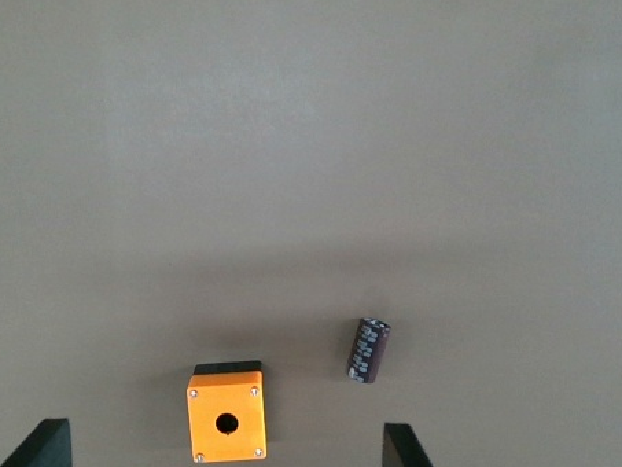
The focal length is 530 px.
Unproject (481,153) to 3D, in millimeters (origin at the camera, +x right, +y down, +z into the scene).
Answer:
(169, -80, 546)

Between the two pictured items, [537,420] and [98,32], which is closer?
[98,32]

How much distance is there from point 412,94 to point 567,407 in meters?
0.374

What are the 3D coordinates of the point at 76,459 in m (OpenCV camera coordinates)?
(-0.256, 0.246, 0.552)

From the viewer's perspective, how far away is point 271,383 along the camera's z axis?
1.837 feet

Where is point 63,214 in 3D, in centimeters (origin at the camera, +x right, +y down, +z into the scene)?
(-25.0, -1.9, 51.8)

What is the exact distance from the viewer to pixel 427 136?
53.9cm

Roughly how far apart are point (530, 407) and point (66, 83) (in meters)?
0.587

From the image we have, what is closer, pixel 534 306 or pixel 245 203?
pixel 245 203

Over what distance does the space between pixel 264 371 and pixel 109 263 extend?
19.7cm

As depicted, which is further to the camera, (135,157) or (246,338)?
(246,338)

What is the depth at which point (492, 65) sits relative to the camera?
535 mm

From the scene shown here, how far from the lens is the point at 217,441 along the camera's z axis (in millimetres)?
500

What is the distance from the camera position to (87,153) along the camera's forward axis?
512 mm

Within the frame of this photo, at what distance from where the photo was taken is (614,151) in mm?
557

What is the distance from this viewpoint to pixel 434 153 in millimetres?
542

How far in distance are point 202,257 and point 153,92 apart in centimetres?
17.0

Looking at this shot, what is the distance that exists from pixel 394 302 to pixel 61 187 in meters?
0.360

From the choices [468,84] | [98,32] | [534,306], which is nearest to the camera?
[98,32]

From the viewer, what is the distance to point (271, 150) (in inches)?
20.78

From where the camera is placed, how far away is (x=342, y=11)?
0.516 metres

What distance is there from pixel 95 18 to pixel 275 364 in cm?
38.9

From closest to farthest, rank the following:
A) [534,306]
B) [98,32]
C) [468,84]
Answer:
[98,32] < [468,84] < [534,306]
